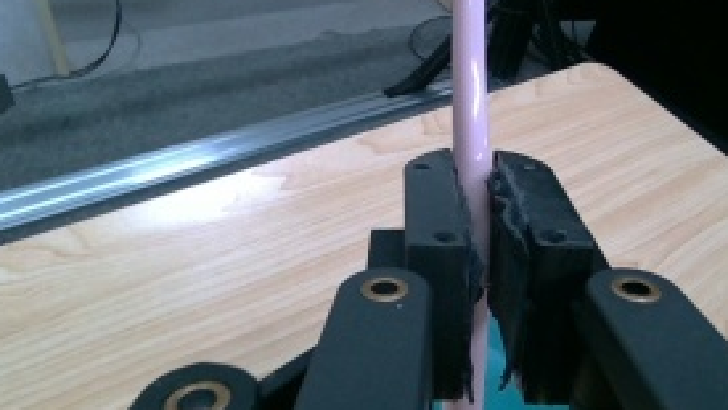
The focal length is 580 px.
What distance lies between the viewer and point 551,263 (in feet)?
0.251

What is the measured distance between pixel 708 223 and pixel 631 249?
0.085 meters

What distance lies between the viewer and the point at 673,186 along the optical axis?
1.462 ft

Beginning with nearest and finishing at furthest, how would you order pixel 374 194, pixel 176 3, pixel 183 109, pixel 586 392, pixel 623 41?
pixel 586 392, pixel 374 194, pixel 623 41, pixel 183 109, pixel 176 3

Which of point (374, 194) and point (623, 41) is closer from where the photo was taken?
point (374, 194)

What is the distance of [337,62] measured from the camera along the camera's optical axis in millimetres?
1630

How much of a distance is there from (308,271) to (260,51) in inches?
53.51

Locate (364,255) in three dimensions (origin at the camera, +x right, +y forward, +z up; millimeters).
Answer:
(1, 360, -31)

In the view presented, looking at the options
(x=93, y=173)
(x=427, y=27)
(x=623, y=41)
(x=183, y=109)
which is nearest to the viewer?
(x=623, y=41)

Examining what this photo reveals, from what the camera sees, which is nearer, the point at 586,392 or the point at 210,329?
the point at 586,392

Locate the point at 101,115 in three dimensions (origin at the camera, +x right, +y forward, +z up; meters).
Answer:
(-0.589, 1.351, 0.205)

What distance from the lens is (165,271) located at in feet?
1.102

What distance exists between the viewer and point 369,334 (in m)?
0.066

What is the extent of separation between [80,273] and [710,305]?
389 millimetres

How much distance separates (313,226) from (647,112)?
0.345 metres

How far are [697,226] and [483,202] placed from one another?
1.290 ft

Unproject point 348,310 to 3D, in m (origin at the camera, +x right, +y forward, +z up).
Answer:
(-0.002, 0.070, -0.013)

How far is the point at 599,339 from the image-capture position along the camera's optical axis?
0.067m

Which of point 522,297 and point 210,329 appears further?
point 210,329

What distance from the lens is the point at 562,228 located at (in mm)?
79

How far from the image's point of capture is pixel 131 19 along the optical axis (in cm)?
160.7

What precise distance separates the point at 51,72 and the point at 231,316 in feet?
4.369

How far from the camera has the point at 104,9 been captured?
1.623 m
